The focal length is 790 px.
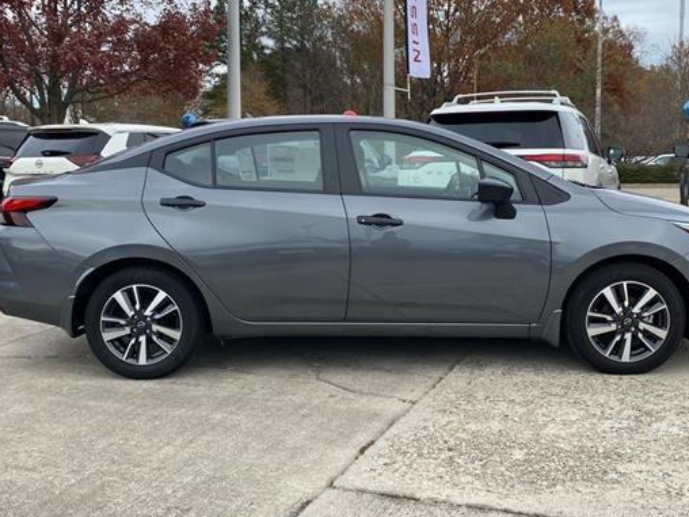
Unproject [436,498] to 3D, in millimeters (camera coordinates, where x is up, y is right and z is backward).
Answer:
(-974, 372, -3226)

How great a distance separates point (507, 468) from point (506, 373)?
1.36m

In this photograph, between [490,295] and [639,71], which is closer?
[490,295]

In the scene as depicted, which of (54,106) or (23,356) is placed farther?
(54,106)

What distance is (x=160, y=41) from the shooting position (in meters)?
14.2

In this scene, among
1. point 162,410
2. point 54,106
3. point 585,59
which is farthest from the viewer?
point 585,59

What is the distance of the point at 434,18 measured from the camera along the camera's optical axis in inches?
1287

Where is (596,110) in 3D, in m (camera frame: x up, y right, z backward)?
(5.66, 9.63, -29.95)

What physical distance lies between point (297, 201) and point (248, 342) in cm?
142

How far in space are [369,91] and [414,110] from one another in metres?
3.66

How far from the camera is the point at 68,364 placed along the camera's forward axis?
538cm

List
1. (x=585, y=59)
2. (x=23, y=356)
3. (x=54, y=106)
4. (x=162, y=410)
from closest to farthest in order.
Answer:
(x=162, y=410) → (x=23, y=356) → (x=54, y=106) → (x=585, y=59)

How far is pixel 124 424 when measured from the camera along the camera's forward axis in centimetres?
421

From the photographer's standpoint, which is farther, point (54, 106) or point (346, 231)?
point (54, 106)

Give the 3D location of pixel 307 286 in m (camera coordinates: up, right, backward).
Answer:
(-0.17, -0.22, -4.75)

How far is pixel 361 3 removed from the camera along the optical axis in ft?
109

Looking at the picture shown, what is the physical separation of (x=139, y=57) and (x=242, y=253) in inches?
418

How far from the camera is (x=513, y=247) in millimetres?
4615

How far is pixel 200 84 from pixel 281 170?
11.6 meters

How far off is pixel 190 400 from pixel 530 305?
2045mm

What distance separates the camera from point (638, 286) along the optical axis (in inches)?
182

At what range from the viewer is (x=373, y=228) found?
184 inches

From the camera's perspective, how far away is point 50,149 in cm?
986
